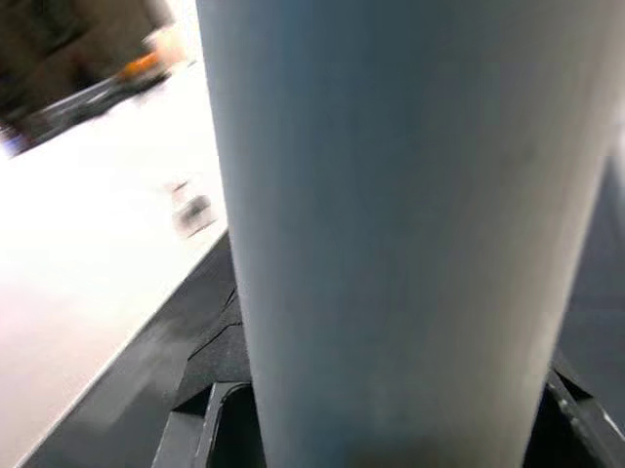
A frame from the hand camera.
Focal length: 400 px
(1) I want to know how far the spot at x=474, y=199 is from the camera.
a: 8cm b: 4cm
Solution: b
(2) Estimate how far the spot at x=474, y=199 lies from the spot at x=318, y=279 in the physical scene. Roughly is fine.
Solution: 2cm
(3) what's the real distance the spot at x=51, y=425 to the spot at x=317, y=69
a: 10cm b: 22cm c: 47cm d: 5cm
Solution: c
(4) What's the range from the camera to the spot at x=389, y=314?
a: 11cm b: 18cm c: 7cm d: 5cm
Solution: d
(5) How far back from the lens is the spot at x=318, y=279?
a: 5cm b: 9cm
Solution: a
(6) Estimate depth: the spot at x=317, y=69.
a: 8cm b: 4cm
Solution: b
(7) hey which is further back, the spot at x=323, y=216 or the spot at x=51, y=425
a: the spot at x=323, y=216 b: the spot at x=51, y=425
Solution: b
